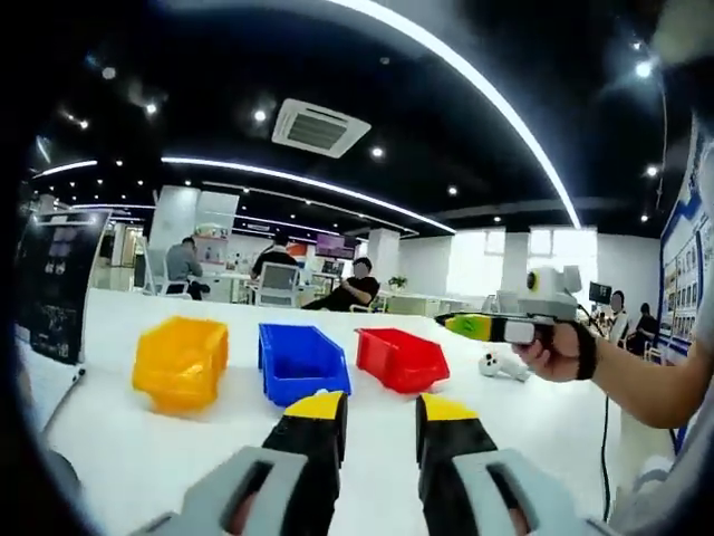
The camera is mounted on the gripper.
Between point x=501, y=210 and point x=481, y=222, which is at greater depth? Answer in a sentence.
Checking point x=501, y=210 against point x=481, y=222, the farther from the camera turns out to be point x=481, y=222.

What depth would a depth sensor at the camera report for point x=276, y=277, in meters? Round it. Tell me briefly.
The camera sees point x=276, y=277 at a depth of 2.5 meters.

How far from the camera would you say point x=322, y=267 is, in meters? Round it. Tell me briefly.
The photo places point x=322, y=267 at a depth of 3.6 meters.

